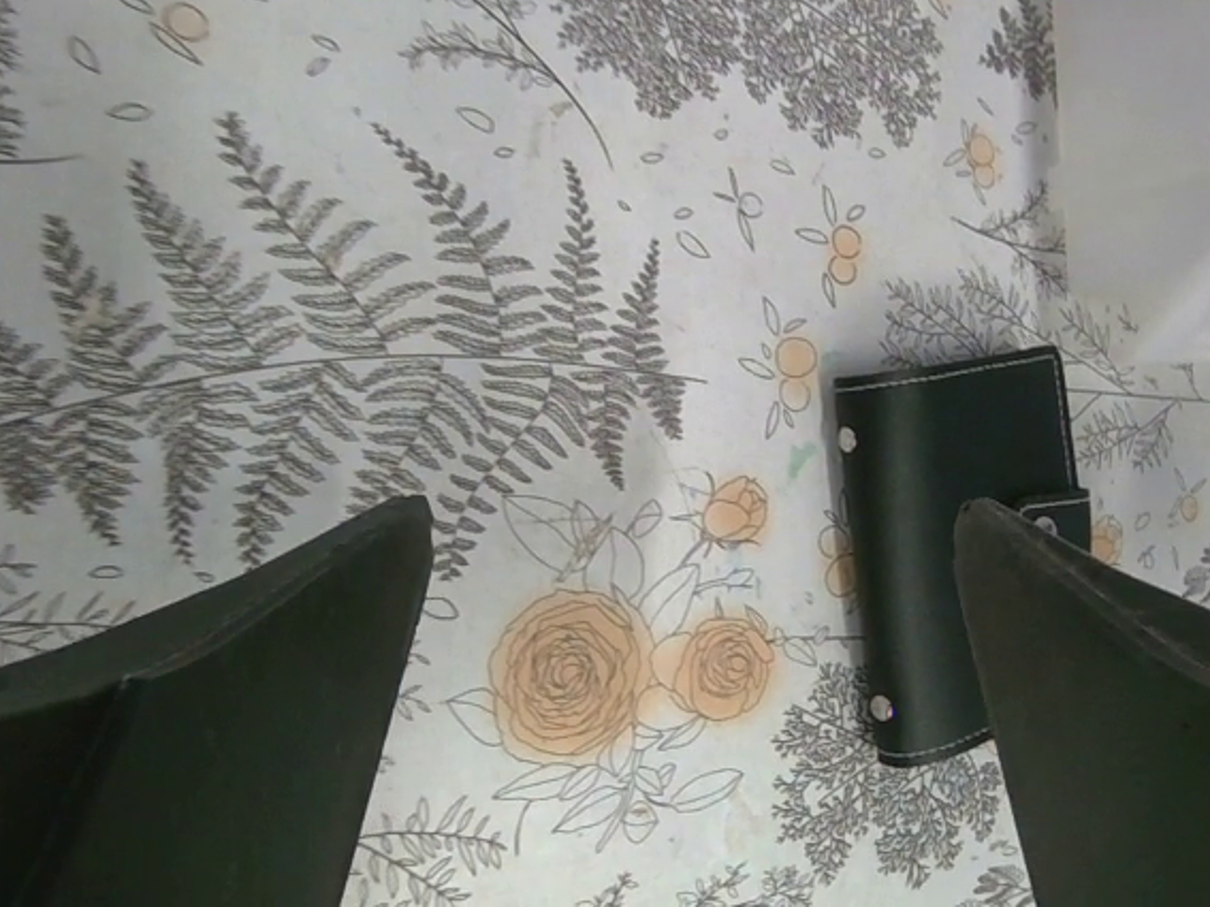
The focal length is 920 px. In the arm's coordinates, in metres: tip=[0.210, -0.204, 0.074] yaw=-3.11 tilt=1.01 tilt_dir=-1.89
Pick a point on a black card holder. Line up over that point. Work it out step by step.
Black card holder: at (952, 432)
Going straight down, the gripper lands at: (553, 497)
Gap right in the picture: about 0.105 m
Gap up in the picture: about 0.017 m
Picture right, in the arm's axes = (cos(yaw), sin(yaw)) = (cos(-3.11), sin(-3.11)) = (-1.000, -0.032)
Picture up, in the arm's axes = (-sin(yaw), cos(yaw)) = (0.032, -1.000)
Move = gap right * picture right + gap up * picture up = 0.105 * (-1.000, -0.032) + 0.017 * (0.032, -1.000) = (-0.104, -0.020) m
Goal = tip + move = (0.210, -0.204) + (-0.104, -0.020) = (0.106, -0.224) m
Length of the move = sqrt((-0.104)^2 + (-0.020)^2) = 0.106 m
Lined up already (within 0.02 m)? 0.106 >= 0.02, so no
